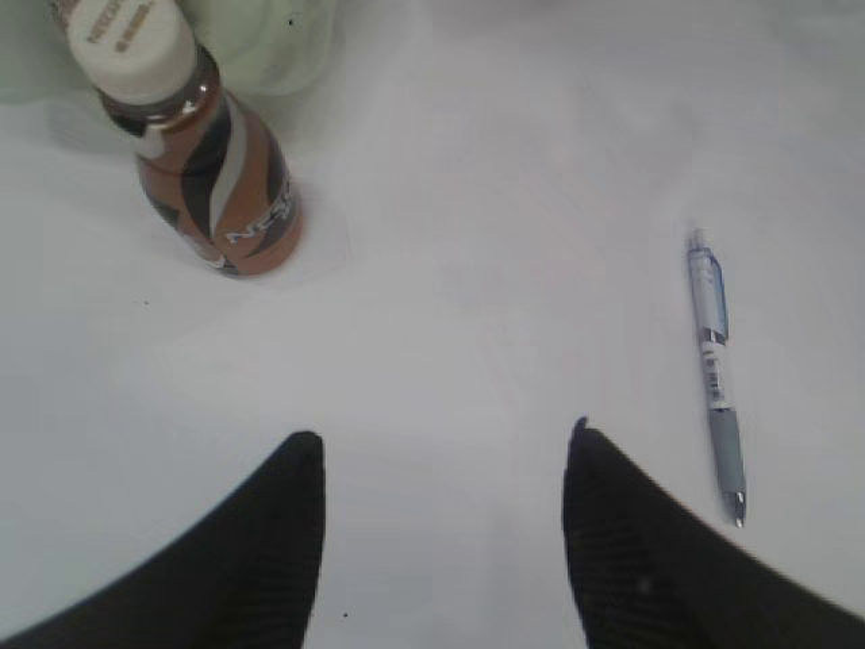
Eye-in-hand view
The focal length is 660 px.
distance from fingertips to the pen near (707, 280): 0.269 m.
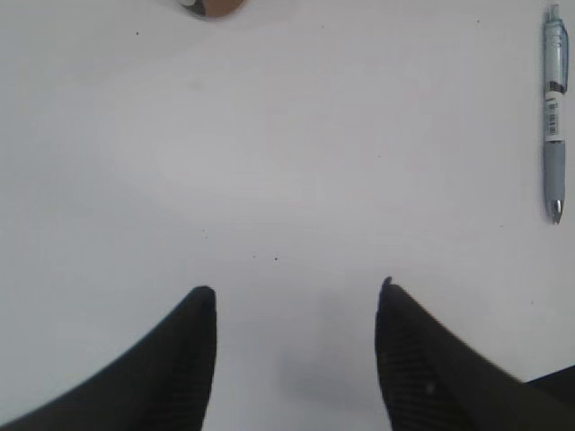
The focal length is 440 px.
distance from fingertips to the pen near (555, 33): 0.295 m.
